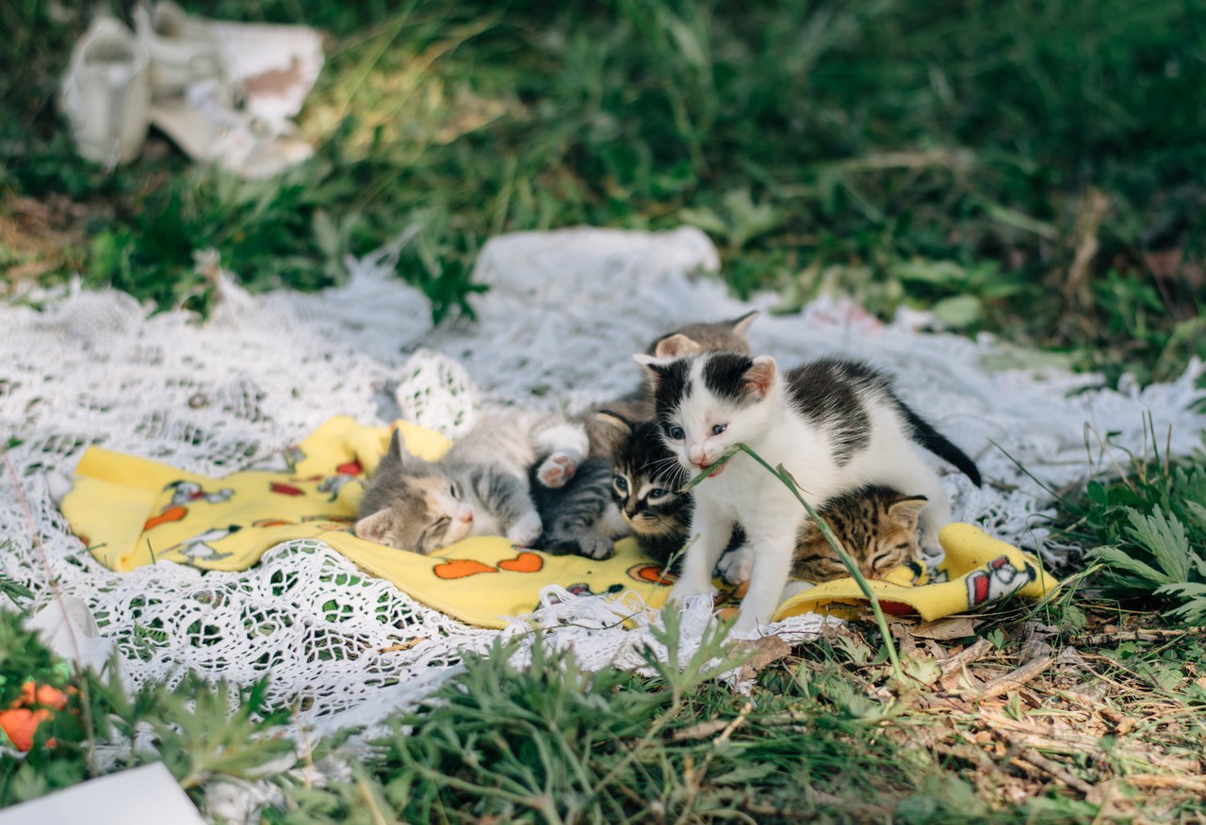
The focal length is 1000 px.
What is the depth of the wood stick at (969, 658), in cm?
228.9
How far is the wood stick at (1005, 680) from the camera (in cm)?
221.1
